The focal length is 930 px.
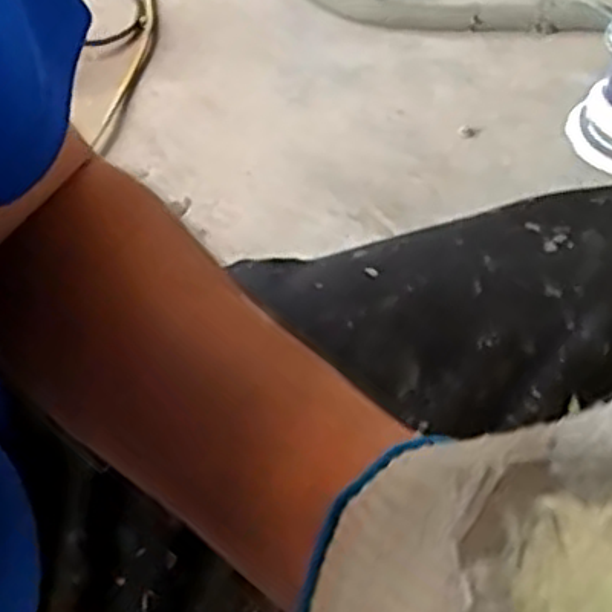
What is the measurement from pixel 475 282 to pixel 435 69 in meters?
0.91

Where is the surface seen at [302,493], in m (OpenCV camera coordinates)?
(-0.001, 0.048, 0.251)

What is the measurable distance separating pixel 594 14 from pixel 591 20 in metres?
0.01

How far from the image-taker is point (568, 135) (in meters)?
1.15

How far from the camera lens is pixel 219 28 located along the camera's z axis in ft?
4.32

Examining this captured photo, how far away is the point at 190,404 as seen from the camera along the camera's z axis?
0.28 metres

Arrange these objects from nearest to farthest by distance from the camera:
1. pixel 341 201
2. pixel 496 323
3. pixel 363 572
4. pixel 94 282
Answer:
1. pixel 363 572
2. pixel 94 282
3. pixel 496 323
4. pixel 341 201

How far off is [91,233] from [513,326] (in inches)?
7.19

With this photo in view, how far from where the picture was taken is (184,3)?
1366 millimetres

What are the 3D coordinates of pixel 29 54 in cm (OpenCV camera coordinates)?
(-9.5, -8.6, 30.6)

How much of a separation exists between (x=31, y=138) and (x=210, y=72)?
905 millimetres

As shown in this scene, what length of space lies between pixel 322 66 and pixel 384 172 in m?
0.22

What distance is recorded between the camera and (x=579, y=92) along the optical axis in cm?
118.7

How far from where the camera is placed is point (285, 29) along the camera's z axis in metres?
1.33

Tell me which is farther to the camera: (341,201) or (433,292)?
(341,201)

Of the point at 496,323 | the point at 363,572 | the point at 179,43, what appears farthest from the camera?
the point at 179,43

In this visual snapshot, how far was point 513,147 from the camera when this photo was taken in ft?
3.79

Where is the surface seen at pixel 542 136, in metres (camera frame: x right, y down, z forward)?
(0.294, -0.213, 1.161)

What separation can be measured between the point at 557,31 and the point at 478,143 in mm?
229

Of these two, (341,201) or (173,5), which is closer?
(341,201)

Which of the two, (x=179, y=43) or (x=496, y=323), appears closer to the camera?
(x=496, y=323)

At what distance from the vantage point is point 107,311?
1.016 feet

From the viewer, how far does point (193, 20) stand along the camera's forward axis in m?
1.33
